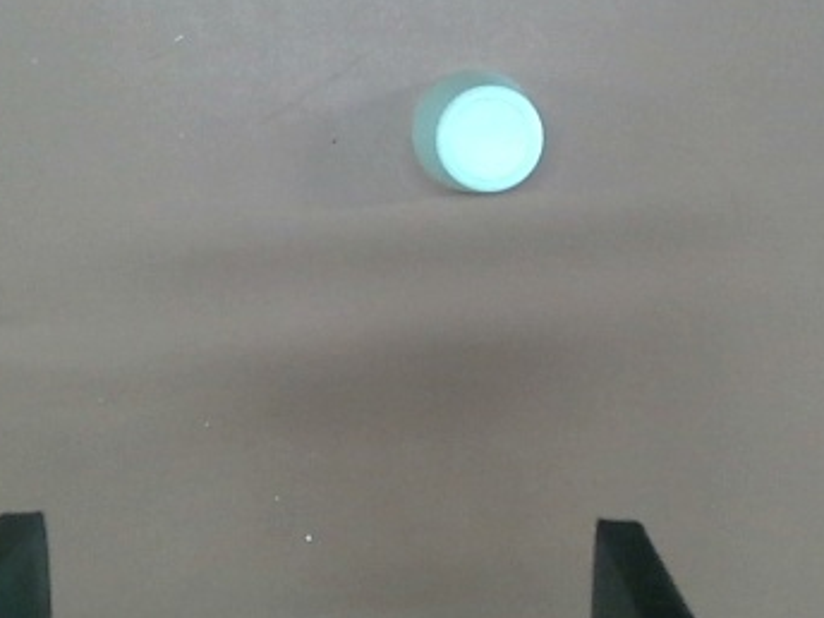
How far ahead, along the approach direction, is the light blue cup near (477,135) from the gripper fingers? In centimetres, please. 32.6 centimetres
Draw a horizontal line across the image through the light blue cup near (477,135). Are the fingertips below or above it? below
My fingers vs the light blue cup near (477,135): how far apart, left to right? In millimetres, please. right: 58 millimetres
